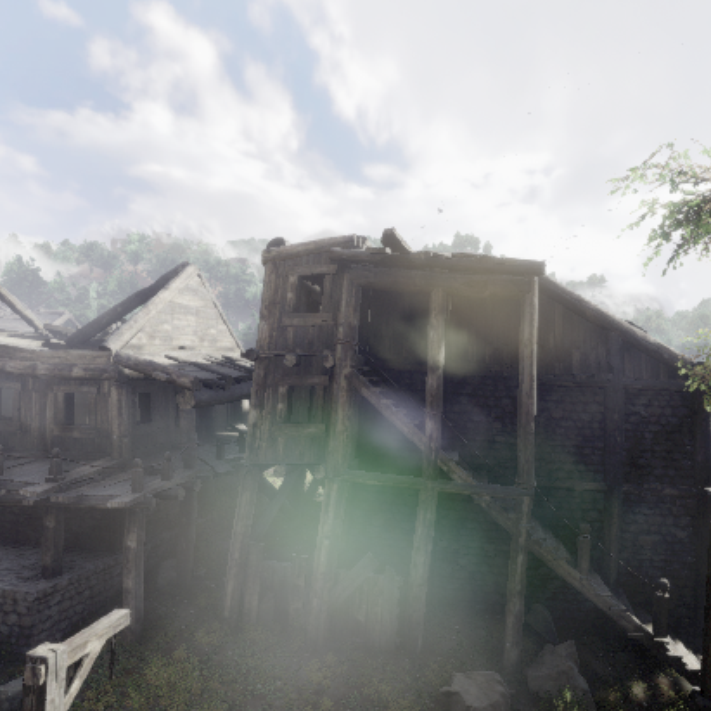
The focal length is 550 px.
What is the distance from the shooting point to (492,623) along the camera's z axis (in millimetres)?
14229

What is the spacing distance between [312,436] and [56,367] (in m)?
8.01

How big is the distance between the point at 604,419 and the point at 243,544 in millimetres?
10152

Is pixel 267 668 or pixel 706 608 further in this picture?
pixel 267 668

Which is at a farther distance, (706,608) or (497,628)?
(497,628)

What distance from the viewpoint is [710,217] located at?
6.53 m

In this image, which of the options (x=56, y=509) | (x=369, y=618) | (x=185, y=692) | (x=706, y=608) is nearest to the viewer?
(x=706, y=608)

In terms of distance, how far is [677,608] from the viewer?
13814mm

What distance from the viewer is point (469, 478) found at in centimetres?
1311

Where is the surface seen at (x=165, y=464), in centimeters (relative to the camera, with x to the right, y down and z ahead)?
(-475, 285, 1480)

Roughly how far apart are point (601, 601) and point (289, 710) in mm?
7337

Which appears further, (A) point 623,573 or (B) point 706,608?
(A) point 623,573

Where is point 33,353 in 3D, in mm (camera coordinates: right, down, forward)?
(-9038, 37, 17206)

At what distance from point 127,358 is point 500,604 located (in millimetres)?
12539

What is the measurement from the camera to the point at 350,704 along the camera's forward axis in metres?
11.5

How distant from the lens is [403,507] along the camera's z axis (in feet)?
50.9

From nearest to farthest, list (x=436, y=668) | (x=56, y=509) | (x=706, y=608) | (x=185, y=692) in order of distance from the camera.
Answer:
(x=706, y=608) → (x=185, y=692) → (x=436, y=668) → (x=56, y=509)

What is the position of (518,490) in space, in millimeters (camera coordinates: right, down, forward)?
(3958, 3286, 12799)

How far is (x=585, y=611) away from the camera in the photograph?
14.2m

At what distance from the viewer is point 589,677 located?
40.6 feet

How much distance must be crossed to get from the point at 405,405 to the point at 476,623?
6178 mm

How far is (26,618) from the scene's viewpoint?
13067 millimetres

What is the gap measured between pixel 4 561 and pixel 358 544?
30.0 ft
